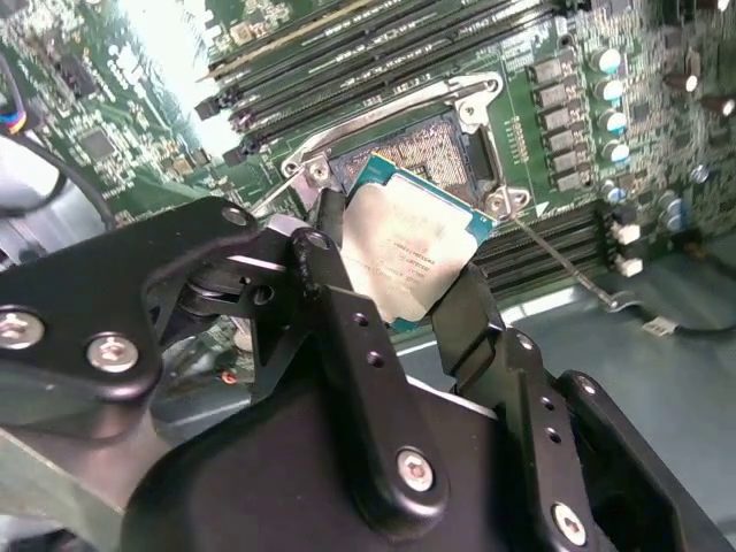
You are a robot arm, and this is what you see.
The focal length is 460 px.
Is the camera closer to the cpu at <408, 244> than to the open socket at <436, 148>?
yes
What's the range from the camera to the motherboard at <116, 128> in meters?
0.20
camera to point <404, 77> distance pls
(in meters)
0.19
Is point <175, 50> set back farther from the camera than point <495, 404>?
yes
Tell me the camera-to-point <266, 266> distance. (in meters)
0.10
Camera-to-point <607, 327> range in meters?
0.23
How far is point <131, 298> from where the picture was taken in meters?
0.07
